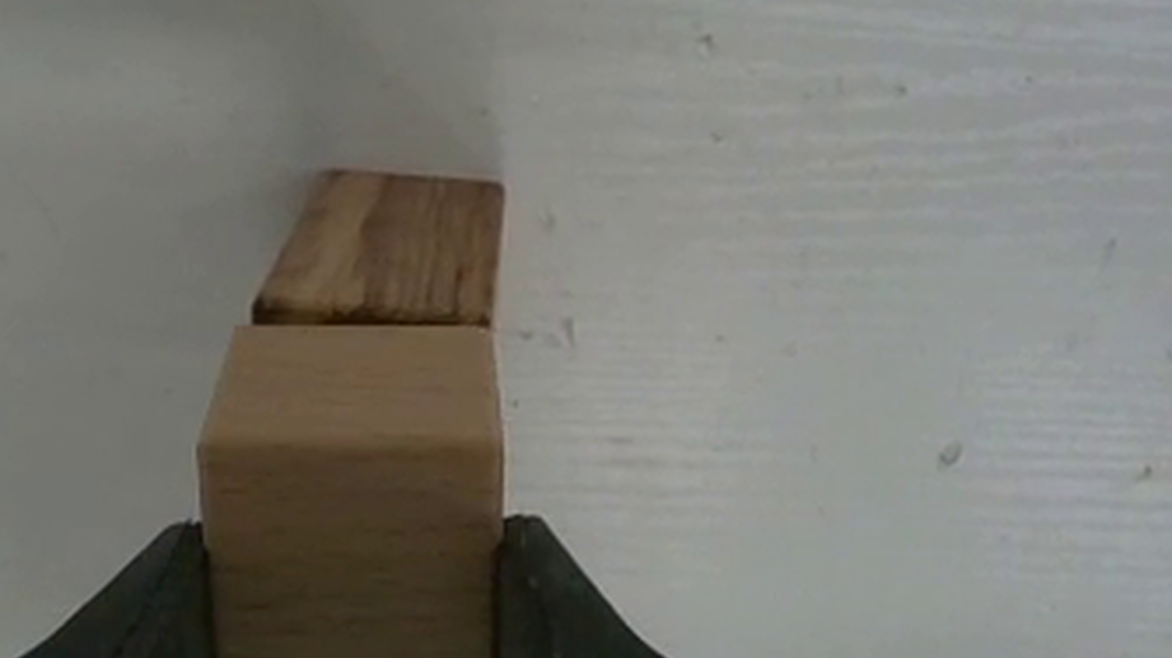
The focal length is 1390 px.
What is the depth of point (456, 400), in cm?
14.4
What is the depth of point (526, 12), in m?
0.209
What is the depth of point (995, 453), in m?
0.231
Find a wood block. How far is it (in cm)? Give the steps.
Position in the image: (351, 446)
Endpoints: (204, 507), (502, 507)
Size in the image = 502 − 204 = 298 px
Real size ≈ 3.0 cm
Depth = focal length × real size ÷ size in the image = 1390 × 3.0 ÷ 298 = 14.0 cm
